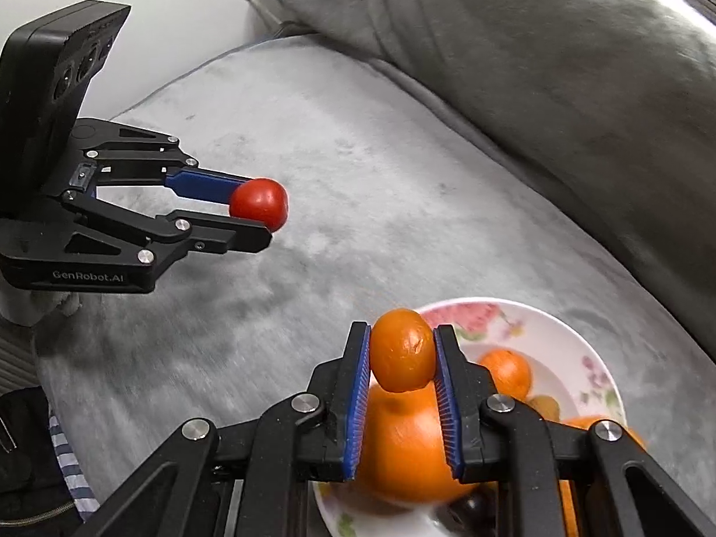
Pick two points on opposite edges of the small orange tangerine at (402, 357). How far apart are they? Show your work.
True span: about 2.8 cm
Edges: (402, 308), (402, 392)
Span in the image = 392 - 308 = 84 px
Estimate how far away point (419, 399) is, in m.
0.14
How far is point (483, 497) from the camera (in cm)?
15.2
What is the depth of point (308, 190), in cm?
27.8
